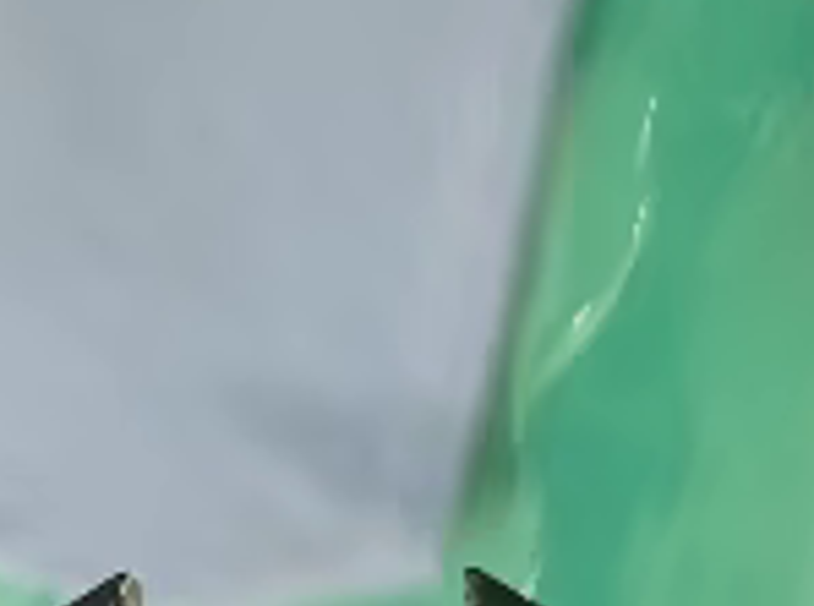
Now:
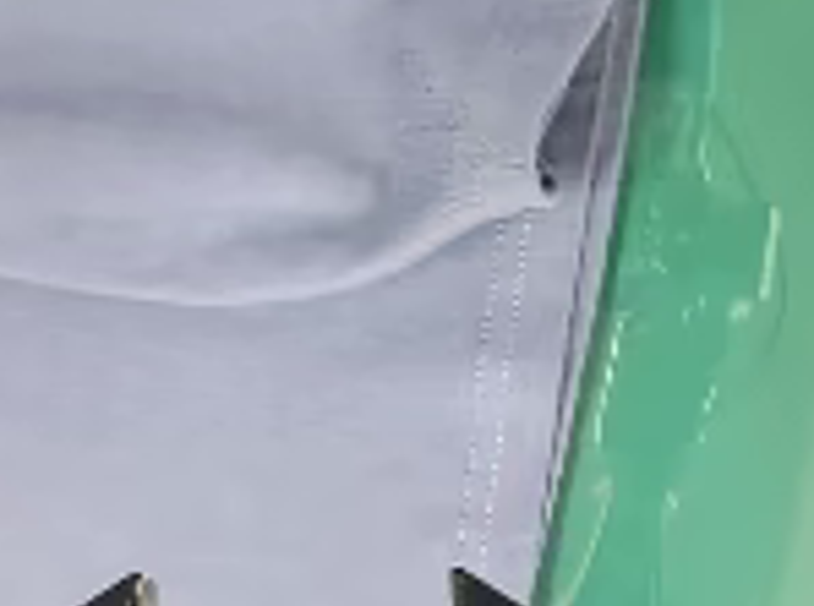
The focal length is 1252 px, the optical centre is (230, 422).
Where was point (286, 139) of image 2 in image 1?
out of view
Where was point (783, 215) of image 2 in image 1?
out of view
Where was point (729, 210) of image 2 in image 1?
out of view
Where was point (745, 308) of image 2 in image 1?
out of view
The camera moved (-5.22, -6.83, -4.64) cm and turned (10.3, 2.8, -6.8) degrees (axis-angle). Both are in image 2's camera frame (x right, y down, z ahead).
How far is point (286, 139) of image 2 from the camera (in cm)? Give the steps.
Match in image 1: out of view, so can't triangulate
Estimated depth ~ 30.3 cm
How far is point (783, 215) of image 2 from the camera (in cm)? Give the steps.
Match in image 1: out of view, so can't triangulate
Estimated depth ~ 28.3 cm
